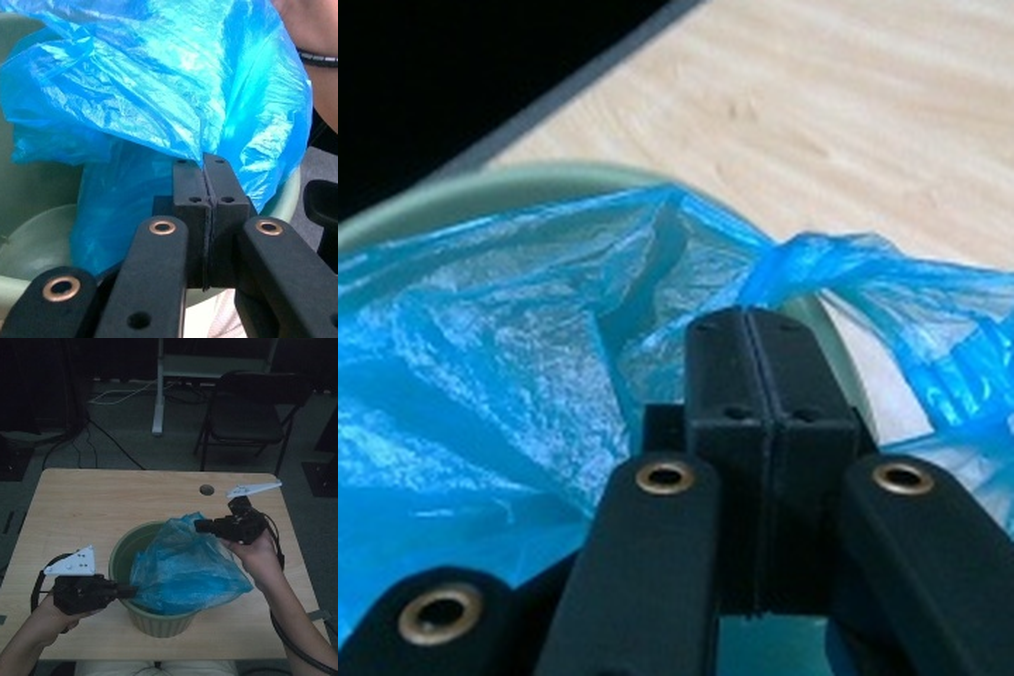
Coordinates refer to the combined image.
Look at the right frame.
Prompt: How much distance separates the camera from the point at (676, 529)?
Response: Maybe 0.065 m.

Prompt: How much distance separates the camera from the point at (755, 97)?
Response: Maybe 0.519 m.

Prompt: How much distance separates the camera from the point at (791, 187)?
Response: Maybe 0.454 m.

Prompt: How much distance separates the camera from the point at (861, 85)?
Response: Maybe 0.490 m.

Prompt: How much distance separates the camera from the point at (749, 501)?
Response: Maybe 0.082 m.

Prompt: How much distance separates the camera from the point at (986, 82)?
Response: Maybe 0.453 m.

